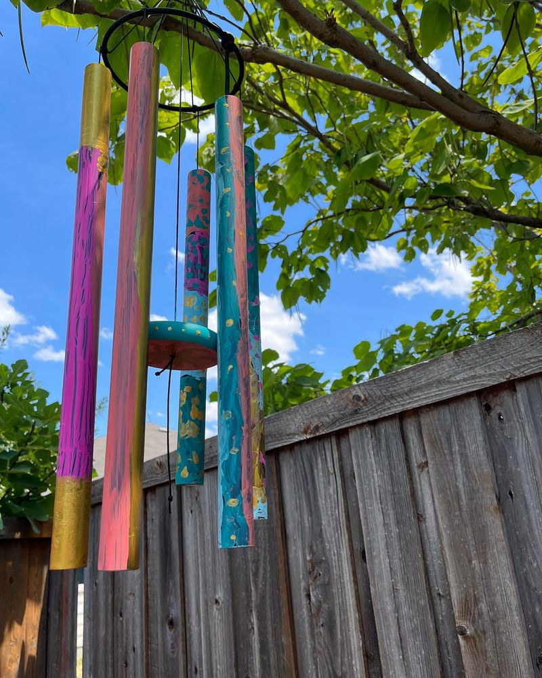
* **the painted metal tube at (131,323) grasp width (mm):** 24
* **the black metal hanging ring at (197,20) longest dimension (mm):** 134
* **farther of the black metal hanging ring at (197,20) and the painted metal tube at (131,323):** black metal hanging ring
